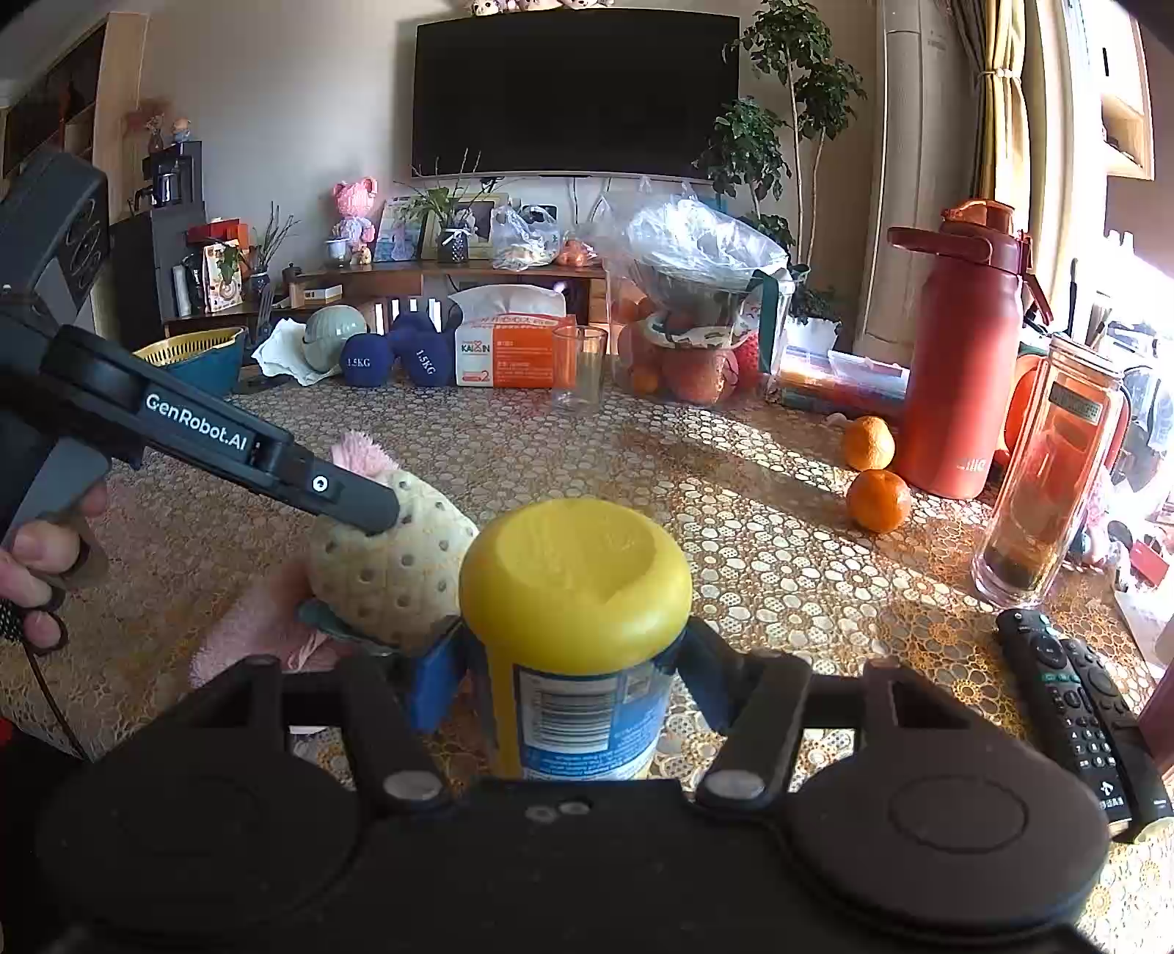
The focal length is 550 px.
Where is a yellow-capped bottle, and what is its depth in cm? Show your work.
Position in the image: (577, 594)
Edges: (475, 639), (679, 639)
Apparent size = 679 - 475 = 204 px
Physical size ≈ 4.4 cm
Depth = focal length × physical size / apparent size = 550 × 4.4 / 204 = 11.9 cm
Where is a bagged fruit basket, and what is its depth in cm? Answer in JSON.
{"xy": [698, 289], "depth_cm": 50.9}
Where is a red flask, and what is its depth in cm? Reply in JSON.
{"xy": [972, 296], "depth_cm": 34.0}
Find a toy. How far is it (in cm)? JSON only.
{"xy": [356, 200], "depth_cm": 184.2}
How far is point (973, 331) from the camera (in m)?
0.348
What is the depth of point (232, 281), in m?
2.018
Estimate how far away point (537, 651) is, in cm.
10.7
